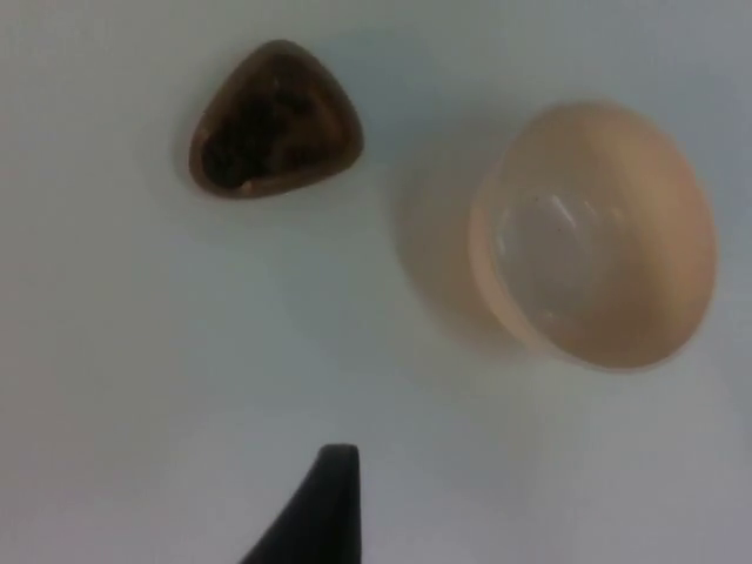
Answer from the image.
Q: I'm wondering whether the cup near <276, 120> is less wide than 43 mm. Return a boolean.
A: False
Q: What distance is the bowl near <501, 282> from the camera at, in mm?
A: About 364 mm.
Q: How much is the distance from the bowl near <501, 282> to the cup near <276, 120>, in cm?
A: About 14.2 cm.
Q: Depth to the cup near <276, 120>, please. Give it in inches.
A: About 14.7 in.
